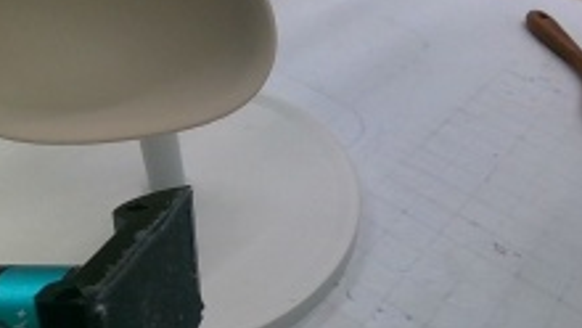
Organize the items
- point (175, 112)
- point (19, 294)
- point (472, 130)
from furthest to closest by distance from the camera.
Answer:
point (472, 130) → point (175, 112) → point (19, 294)

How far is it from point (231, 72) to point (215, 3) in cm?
2.0

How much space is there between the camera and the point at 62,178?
1.032ft

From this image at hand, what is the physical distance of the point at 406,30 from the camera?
492 millimetres

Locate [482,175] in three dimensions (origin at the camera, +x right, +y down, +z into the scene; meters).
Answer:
(0.120, 0.007, 0.349)

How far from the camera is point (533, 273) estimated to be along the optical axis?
0.291m

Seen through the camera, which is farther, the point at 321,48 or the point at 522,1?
the point at 522,1

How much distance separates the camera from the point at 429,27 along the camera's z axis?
0.498 m

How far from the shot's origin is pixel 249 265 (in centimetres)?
27.5

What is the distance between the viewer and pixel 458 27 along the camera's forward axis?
50.2 cm

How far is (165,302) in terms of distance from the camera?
0.280ft

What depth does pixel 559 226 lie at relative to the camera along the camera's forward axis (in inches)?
12.56

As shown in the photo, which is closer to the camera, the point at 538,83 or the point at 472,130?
the point at 472,130

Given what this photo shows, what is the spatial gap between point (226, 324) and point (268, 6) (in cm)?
14.2

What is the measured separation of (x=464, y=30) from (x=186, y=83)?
0.388 m

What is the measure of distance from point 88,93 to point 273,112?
20.6cm

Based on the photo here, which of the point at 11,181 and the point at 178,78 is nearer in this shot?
the point at 178,78

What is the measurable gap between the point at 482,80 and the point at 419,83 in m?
0.054

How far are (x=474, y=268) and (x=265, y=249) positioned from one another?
11.0 cm

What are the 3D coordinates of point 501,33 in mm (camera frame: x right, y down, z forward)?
(186, -116, 499)

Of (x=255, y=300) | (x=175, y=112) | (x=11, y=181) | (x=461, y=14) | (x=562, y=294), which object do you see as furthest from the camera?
(x=461, y=14)

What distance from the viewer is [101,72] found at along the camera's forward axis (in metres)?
0.171

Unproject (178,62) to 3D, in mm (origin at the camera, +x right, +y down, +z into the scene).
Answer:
(-32, -29, 172)
